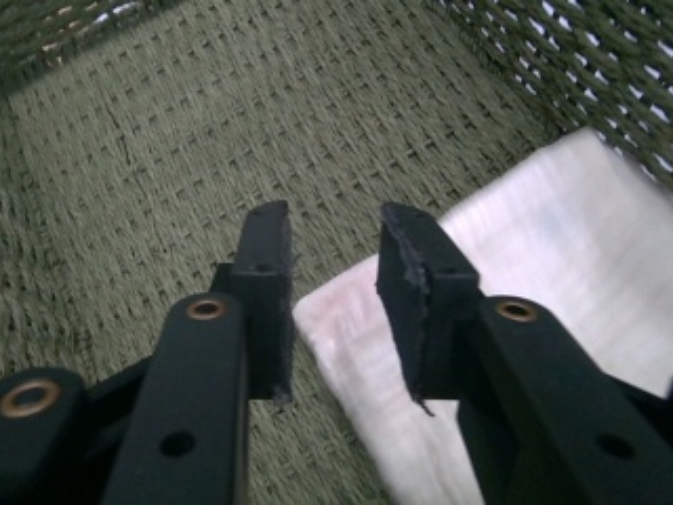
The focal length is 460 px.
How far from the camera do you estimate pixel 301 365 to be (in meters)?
0.202

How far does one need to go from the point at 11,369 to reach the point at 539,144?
0.246m

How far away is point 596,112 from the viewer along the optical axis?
0.648 feet

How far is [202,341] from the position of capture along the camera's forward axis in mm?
67

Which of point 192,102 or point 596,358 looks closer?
point 596,358

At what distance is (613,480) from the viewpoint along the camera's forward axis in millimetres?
48

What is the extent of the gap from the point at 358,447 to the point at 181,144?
17.9 cm

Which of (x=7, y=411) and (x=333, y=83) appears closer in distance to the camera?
(x=7, y=411)

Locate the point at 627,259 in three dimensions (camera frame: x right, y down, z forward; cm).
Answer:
(12.0, 0.3, 19.7)

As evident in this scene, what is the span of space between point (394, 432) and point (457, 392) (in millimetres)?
102

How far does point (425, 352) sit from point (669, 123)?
151 mm

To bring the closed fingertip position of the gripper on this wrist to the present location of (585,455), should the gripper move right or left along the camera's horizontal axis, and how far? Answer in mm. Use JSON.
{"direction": "right", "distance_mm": 25}

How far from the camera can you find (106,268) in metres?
0.229

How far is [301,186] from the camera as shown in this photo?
9.11 inches

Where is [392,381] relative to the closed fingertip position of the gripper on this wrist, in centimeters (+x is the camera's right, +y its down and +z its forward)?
(2.0, 4.9, 7.1)

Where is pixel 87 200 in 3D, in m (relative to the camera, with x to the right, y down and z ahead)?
(-0.138, -0.029, 0.243)

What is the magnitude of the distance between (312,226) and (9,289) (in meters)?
0.136

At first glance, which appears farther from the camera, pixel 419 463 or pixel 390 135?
pixel 390 135

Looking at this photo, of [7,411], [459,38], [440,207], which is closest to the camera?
[7,411]

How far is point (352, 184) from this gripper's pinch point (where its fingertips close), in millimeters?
122

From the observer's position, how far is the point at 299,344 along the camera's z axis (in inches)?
8.09

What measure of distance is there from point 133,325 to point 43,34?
0.638 ft

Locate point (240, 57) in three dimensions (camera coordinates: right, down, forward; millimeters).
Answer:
(-56, -113, 262)

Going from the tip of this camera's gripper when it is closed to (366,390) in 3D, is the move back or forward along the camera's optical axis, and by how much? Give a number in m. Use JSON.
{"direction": "forward", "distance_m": 0.071}

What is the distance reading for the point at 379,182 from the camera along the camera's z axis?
22.8 centimetres

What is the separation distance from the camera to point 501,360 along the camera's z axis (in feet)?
0.216

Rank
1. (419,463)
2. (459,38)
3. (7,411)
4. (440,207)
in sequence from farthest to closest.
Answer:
1. (459,38)
2. (440,207)
3. (419,463)
4. (7,411)
